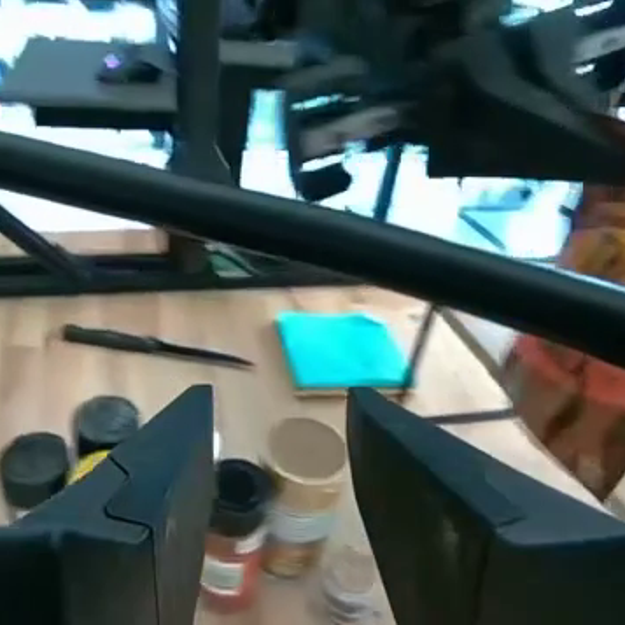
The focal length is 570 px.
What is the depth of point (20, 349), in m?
0.597
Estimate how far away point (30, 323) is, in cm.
63.8
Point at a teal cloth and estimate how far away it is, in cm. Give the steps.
Location: (342, 347)
Endpoints: (284, 351), (400, 351)
Span in pixels = 400 - 284 = 116 px
Physical span ≈ 12.8 cm
Depth = focal length * physical span / span in pixels = 570 * 12.8 / 116 = 62.9 cm
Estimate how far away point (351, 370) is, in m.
0.590
